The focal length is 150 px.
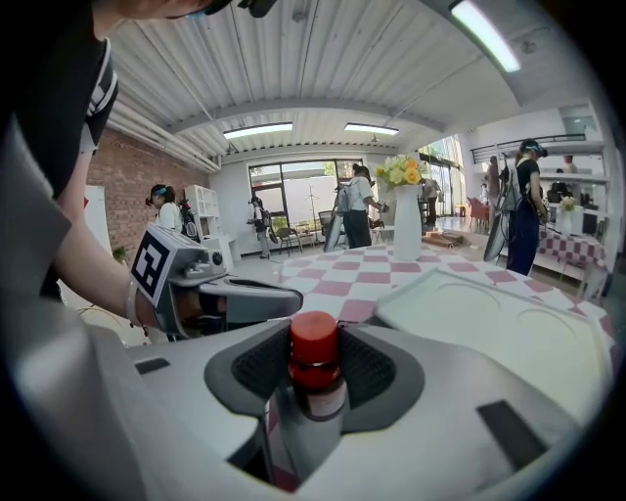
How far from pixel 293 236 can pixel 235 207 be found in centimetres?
194.0

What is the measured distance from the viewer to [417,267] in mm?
375

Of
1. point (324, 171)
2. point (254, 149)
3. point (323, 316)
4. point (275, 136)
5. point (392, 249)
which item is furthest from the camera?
point (324, 171)

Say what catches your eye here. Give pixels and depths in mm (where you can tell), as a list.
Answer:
- lid (508, 339)
- small bottle (316, 378): 84 mm

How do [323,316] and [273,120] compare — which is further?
[273,120]

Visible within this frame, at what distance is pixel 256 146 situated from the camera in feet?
11.146

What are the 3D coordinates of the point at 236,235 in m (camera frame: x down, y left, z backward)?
(-0.326, 2.277, -4.098)

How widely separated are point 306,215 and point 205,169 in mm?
3206

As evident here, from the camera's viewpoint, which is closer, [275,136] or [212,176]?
[275,136]

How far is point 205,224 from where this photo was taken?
328.1 centimetres

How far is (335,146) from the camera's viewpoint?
3.828m

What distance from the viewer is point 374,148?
3.962 metres

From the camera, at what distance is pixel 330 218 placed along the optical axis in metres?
3.852

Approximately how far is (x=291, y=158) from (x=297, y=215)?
69.72 inches

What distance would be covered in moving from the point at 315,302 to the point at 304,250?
3835 mm

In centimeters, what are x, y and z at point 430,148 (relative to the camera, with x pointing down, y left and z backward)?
(-396.1, -476.3, -434.3)

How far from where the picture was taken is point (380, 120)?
101.14 inches

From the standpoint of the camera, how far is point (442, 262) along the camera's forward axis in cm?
36.6
